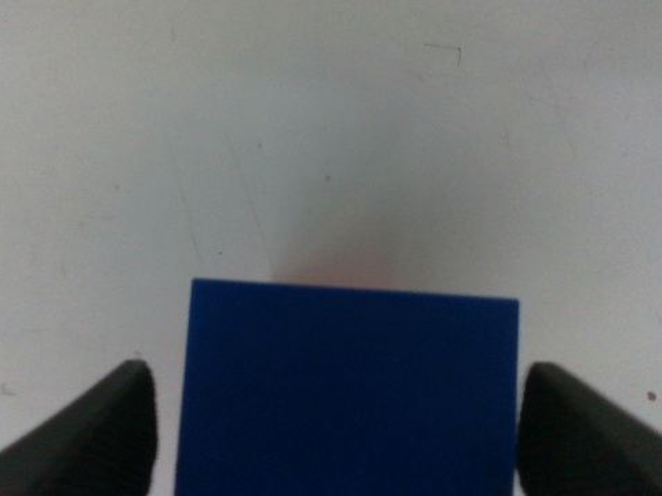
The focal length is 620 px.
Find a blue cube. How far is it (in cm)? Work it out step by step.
Position in the image: (348, 393)
Endpoints: (183, 387), (515, 407)
Size in the image = sqrt((515 - 183)^2 + (407 - 387)^2) = 333 px
True size: about 6.0 cm
Depth = focal length * true size / size in the image = 620 * 6.0 / 333 = 11.2 cm
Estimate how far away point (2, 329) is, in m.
0.232
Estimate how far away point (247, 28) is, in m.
0.250
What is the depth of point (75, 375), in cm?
23.2
